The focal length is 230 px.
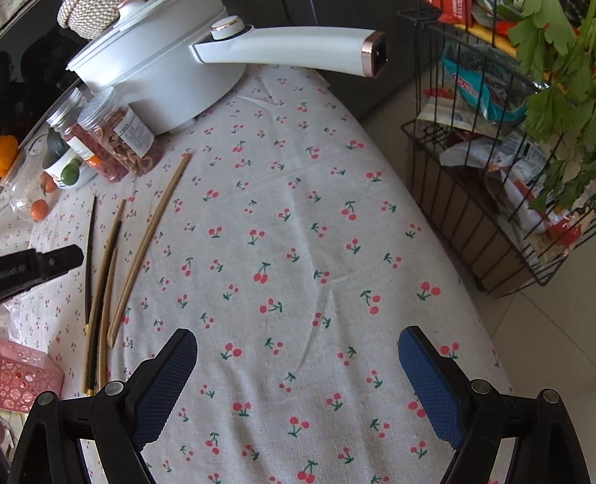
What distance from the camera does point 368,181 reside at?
228 mm

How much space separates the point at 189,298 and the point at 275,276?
79 mm

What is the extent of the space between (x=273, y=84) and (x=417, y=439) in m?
0.409

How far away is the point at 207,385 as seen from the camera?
0.185 m

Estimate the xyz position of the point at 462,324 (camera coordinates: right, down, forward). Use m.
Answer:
(0.111, 0.051, 0.160)

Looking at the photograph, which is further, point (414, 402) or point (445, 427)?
point (414, 402)

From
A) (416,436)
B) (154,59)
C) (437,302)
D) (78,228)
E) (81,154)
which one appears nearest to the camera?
(416,436)

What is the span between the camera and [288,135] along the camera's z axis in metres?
0.275

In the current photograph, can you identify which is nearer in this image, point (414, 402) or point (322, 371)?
point (414, 402)

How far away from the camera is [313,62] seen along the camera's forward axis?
0.627 ft

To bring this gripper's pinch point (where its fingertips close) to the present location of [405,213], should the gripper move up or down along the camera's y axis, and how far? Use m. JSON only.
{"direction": "up", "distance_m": 0.066}

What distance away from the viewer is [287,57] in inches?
7.81

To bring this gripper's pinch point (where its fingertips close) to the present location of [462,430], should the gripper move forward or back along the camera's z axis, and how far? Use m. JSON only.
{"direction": "back", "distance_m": 0.076}

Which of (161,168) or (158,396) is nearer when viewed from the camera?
(158,396)

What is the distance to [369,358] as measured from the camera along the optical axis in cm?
16.7

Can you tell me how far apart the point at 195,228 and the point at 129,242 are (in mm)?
93

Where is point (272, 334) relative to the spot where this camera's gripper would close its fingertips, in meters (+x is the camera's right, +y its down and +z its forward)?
(-0.021, 0.024, 0.063)

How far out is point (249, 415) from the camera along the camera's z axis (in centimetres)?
16.9

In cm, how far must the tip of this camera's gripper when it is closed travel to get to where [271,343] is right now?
7.0

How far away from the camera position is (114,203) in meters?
0.304

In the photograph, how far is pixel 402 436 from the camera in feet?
0.451

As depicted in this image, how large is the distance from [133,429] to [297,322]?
144 mm

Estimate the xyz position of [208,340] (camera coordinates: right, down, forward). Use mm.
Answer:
(-72, 71, 202)

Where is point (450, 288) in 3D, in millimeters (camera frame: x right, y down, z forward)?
(106, 27, 173)

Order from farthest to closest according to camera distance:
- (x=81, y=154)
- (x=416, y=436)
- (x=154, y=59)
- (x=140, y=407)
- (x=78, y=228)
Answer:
(x=78, y=228), (x=81, y=154), (x=154, y=59), (x=416, y=436), (x=140, y=407)

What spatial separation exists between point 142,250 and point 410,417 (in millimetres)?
279

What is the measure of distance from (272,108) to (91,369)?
14.16 inches
